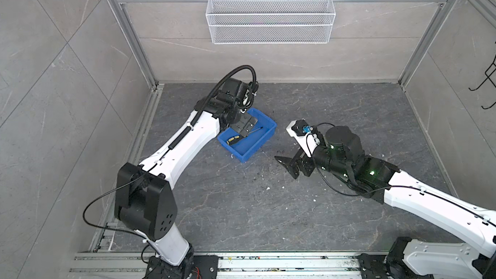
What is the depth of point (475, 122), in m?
0.87
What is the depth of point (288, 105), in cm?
114.6
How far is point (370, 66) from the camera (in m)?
1.21
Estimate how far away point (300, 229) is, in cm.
82.3
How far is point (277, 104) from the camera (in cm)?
114.8
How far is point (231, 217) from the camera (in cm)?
84.8
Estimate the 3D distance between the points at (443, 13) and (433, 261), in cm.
84.3
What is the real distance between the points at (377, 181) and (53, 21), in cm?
88.4
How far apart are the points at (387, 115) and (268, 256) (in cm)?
73.2
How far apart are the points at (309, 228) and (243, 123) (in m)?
0.39
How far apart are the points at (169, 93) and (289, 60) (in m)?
0.57
